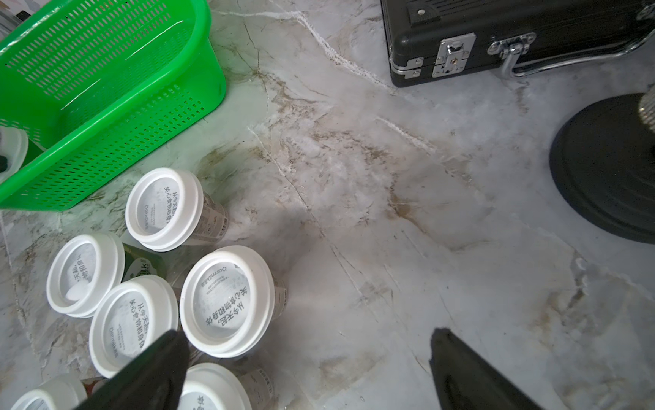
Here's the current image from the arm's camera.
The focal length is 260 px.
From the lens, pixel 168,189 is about 22.4cm away.
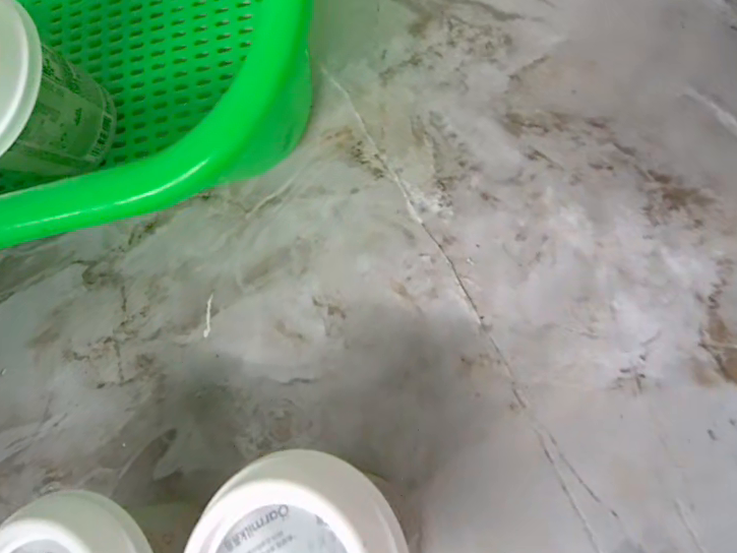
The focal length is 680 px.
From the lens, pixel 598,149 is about 26.7cm away.
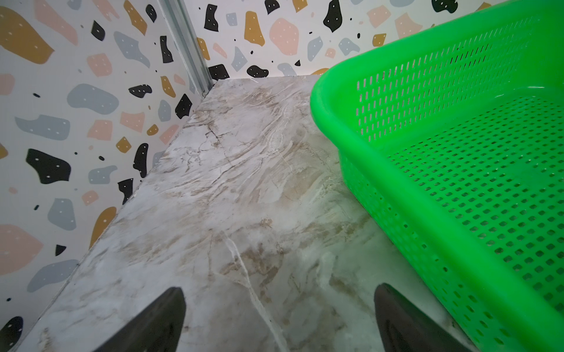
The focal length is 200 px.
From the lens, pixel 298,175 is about 23.8cm away.
